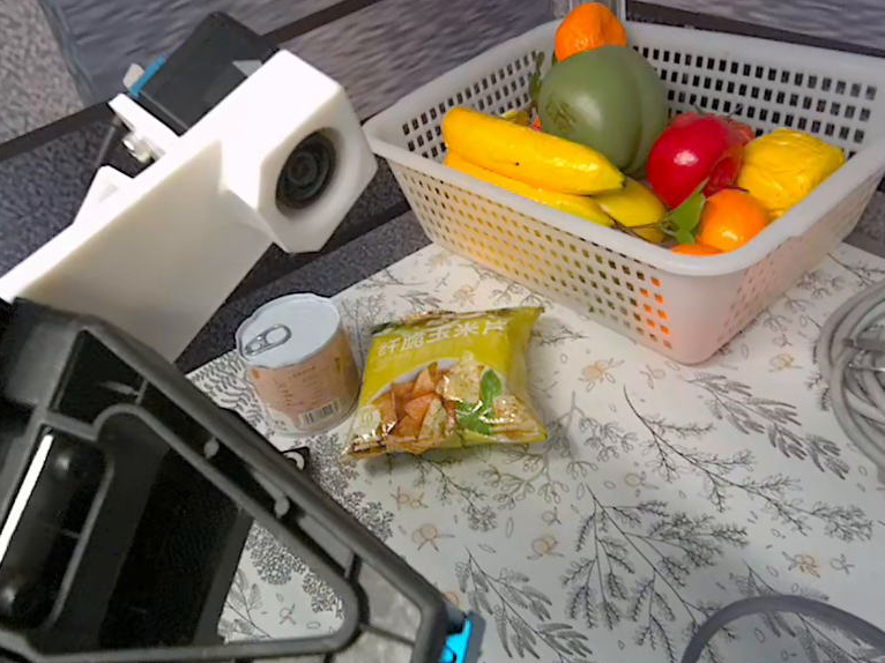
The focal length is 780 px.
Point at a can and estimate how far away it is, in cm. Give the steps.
Pixel: (292, 344)
Opposite edges: (275, 299), (325, 426)
Size in pixels = sqrt((325 - 275)^2 + (426 - 299)^2) = 136 px
Physical size ≈ 9.2 cm
Depth = focal length * physical size / size in pixels = 780 * 9.2 / 136 = 52.8 cm
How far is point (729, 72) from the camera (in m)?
0.627
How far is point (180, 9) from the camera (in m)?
0.565
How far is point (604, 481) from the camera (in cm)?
46.6
